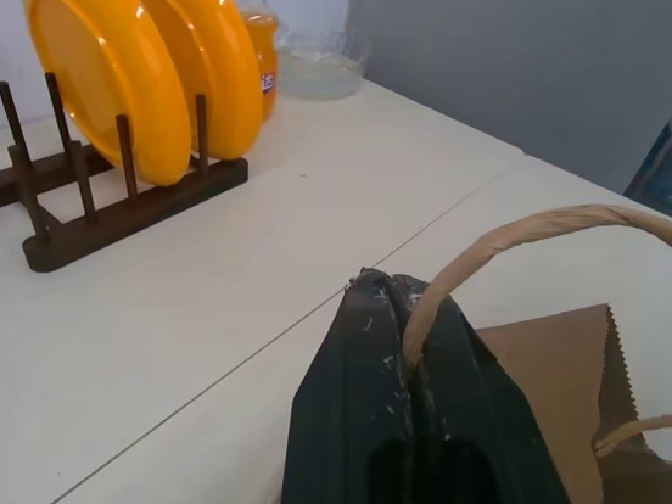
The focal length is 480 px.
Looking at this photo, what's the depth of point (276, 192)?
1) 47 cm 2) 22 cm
1) 47 cm

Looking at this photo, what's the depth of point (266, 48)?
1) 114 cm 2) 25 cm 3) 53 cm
3) 53 cm

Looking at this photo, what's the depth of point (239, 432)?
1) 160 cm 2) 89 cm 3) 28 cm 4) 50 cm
3) 28 cm

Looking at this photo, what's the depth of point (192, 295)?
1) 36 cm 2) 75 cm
1) 36 cm

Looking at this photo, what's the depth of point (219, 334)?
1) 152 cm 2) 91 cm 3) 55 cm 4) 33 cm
4) 33 cm

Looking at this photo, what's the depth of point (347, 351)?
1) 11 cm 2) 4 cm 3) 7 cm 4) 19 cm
3) 7 cm

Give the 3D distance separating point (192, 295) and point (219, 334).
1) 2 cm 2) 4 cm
2) 4 cm

